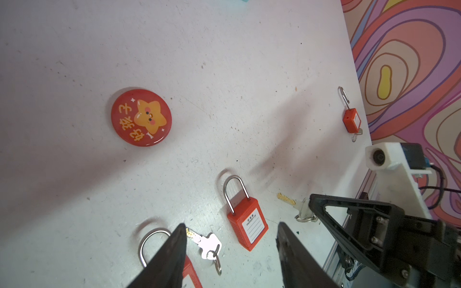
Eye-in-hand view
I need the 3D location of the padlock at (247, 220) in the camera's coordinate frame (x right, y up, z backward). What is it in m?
[0.019, -0.089, -0.194]
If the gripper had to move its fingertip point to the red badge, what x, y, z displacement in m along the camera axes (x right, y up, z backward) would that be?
[-0.082, 0.074, -0.051]
